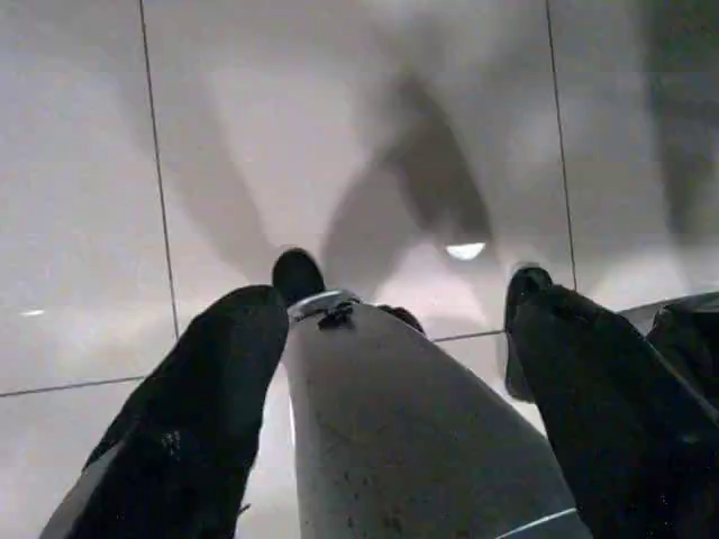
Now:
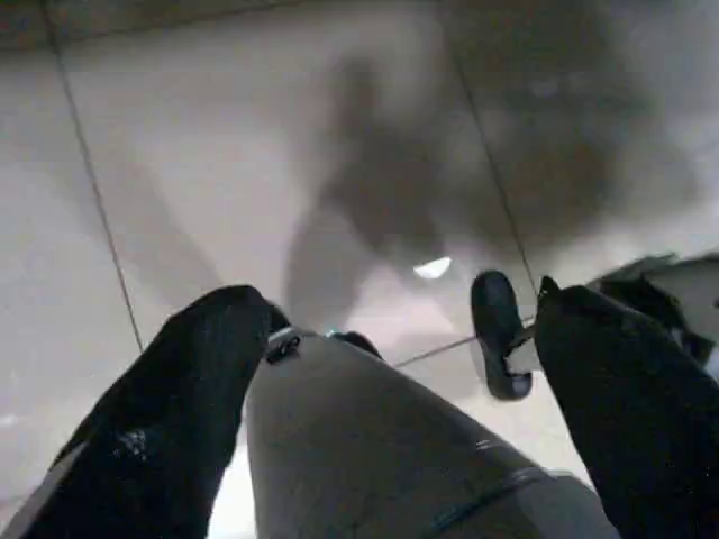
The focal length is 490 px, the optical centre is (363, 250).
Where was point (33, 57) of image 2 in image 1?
out of view
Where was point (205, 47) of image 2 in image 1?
out of view
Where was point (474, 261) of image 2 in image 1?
[520, 253]
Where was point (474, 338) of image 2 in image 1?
[502, 332]
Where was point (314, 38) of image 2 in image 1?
out of view
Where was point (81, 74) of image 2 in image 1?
out of view
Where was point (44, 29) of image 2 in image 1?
out of view
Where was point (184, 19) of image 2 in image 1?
out of view
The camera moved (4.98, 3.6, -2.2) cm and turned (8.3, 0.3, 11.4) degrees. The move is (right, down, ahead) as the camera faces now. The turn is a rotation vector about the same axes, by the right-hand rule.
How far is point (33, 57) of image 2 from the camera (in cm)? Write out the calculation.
In image 1: out of view, so can't triangulate
Estimated depth ≈ 51.7 cm
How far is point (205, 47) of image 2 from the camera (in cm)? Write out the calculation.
In image 1: out of view, so can't triangulate
Estimated depth ≈ 55.1 cm
